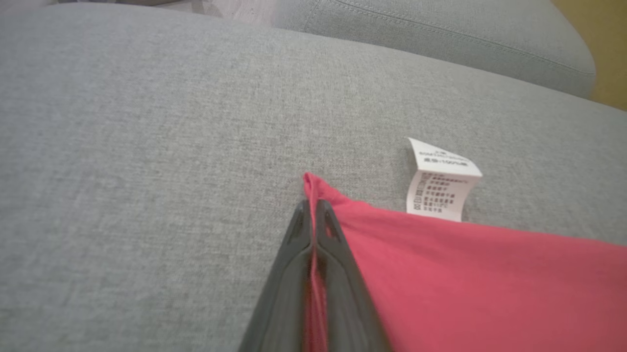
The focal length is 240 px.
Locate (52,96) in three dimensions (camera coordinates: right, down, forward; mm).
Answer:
(-128, -44, 110)

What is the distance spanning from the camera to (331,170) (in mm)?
111

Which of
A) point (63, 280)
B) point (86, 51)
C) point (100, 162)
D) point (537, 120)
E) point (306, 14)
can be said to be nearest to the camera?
point (63, 280)

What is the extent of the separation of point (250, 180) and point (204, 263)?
0.121 ft

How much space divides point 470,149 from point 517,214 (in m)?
0.041

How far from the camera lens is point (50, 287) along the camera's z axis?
0.236 feet

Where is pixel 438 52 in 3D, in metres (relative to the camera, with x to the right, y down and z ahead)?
(0.174, -0.188, 0.327)

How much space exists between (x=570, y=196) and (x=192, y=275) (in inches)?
7.69

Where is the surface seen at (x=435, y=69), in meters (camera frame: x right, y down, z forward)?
(0.094, -0.090, 0.181)

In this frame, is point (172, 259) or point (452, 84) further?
point (452, 84)

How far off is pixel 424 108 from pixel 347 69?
0.183 feet

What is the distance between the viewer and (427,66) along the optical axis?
0.596 ft

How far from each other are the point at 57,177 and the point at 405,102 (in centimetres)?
17.7

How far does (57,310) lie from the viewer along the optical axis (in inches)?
2.74

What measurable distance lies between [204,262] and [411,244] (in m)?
0.081

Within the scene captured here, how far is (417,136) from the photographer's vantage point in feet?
0.433

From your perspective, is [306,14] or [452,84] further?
[306,14]

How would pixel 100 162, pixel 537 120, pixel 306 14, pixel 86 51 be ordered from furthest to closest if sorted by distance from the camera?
pixel 306 14, pixel 537 120, pixel 86 51, pixel 100 162

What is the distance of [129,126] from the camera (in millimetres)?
107

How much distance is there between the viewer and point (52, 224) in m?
0.081

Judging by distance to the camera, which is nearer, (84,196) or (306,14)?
(84,196)

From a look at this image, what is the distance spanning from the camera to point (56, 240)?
3.11 inches

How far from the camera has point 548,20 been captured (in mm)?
366
